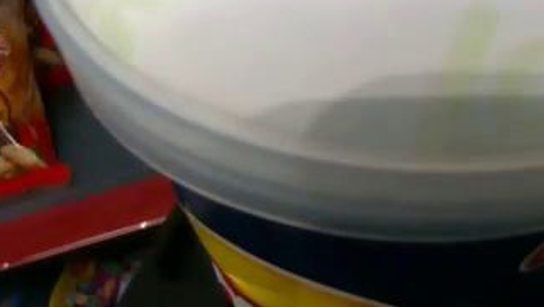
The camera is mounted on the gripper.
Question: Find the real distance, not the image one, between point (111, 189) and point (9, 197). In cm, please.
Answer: 9.3 centimeters.

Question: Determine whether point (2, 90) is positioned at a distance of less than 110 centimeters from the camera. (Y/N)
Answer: Y.

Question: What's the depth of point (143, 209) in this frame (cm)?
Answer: 46.0 centimeters.

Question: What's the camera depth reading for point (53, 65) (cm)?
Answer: 58.7 centimeters.

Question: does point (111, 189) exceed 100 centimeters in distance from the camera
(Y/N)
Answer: N.

